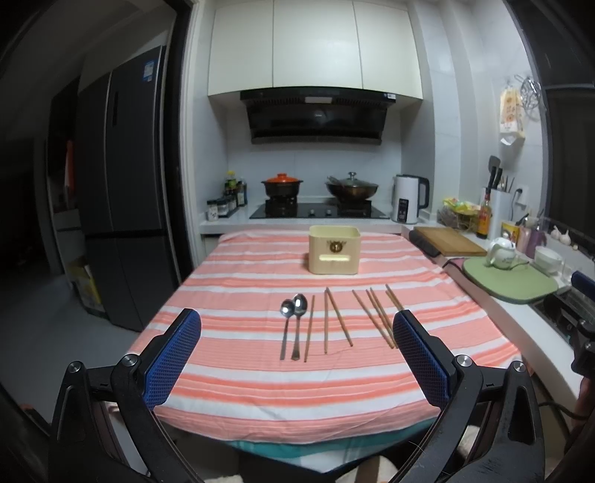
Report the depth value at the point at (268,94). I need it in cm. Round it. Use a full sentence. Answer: The range from the camera to the point at (268,94) is 106cm.
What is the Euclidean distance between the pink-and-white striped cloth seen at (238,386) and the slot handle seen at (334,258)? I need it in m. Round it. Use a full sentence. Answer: The distance of the pink-and-white striped cloth seen at (238,386) from the slot handle seen at (334,258) is about 0.47m.
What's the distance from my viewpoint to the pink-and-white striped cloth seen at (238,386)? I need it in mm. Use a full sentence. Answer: The pink-and-white striped cloth seen at (238,386) has a depth from the camera of 323mm.
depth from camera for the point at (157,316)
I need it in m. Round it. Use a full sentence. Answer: The distance between the lens and the point at (157,316) is 0.49m.
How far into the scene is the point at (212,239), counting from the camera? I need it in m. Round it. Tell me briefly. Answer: The point at (212,239) lies at roughly 1.13m from the camera.
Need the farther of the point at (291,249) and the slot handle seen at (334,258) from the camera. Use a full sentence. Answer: As for the point at (291,249) and the slot handle seen at (334,258), the farther away is the point at (291,249).
